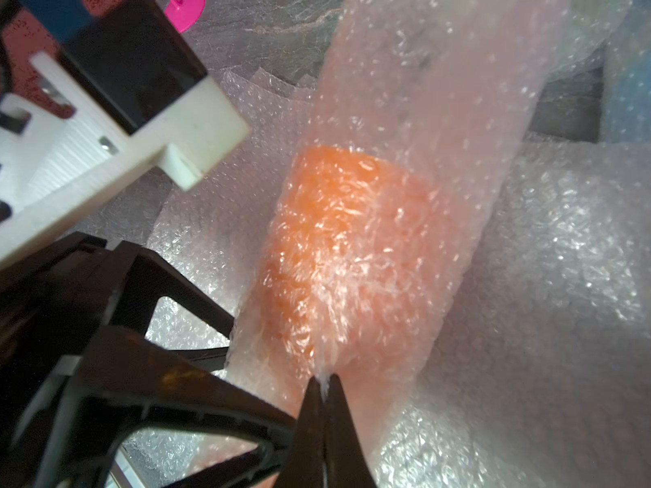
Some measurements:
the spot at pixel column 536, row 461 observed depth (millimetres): 141
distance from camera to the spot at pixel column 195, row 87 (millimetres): 82
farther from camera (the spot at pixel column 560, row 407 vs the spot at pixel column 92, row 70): spot at pixel column 560, row 407
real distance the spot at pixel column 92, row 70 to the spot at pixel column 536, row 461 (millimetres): 232
